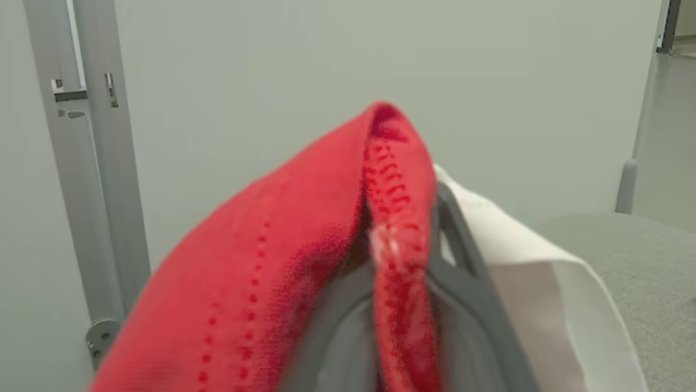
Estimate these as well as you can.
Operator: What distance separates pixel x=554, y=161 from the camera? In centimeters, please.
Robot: Around 98.5 centimeters.
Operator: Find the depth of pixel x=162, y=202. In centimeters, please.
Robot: 62.4 centimeters.
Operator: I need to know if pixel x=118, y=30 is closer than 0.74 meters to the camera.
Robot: Yes.
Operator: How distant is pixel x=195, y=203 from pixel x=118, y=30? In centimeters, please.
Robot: Roughly 20.8 centimeters in a straight line.
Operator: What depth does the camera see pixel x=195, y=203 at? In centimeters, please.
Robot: Depth: 64.3 centimeters.
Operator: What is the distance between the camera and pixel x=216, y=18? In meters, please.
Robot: It's 0.582 meters away.
